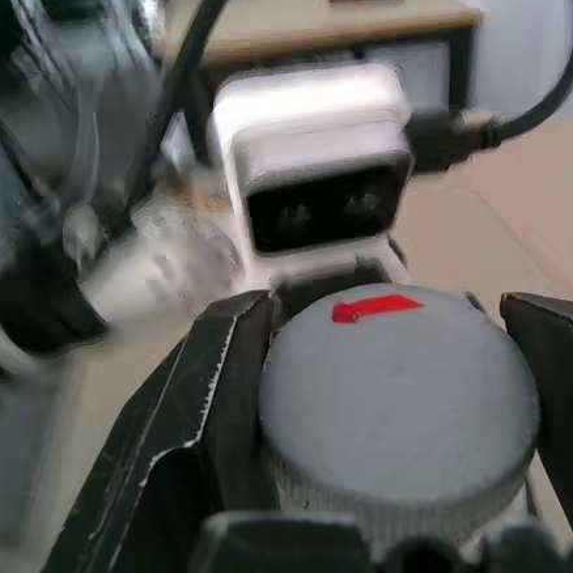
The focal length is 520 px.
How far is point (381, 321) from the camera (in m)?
0.097
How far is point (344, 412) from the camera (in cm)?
8.0
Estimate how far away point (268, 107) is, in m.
0.127
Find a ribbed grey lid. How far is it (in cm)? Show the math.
Pixel: (397, 398)
Opposite edges: (263, 372), (534, 436)
Apparent size = sqrt((534 - 263)^2 + (436 - 372)^2) = 278 px
Real size ≈ 4.5 cm
Depth = focal length * real size / apparent size = 520 * 4.5 / 278 = 8.4 cm
